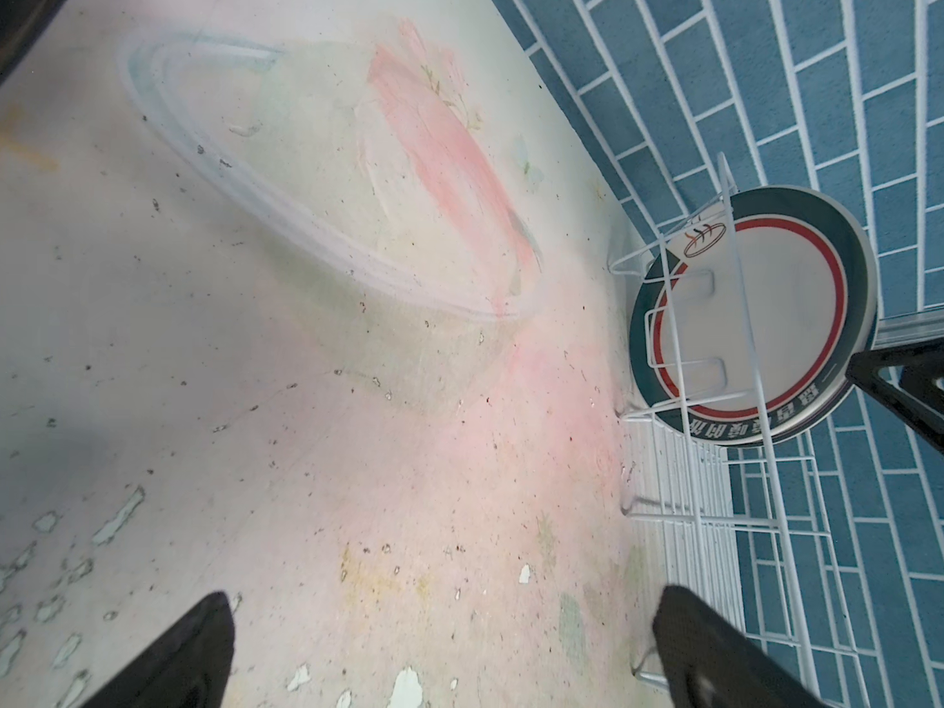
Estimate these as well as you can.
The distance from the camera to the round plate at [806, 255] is 0.314 m.
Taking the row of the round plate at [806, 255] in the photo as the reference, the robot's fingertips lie below it.
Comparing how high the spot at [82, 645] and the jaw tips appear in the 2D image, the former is lower.
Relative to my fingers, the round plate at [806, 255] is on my right.
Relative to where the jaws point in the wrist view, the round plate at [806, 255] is 0.003 m up.
